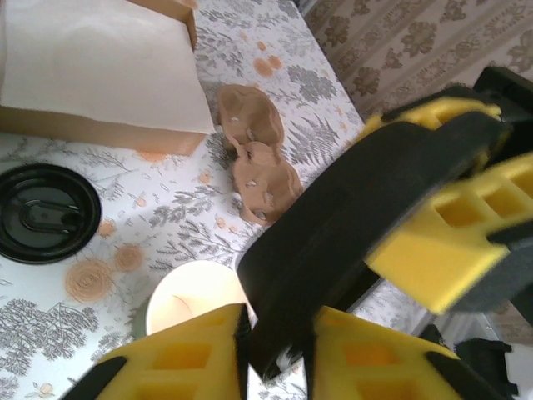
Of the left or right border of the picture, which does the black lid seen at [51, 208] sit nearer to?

left

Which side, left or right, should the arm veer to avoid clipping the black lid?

right

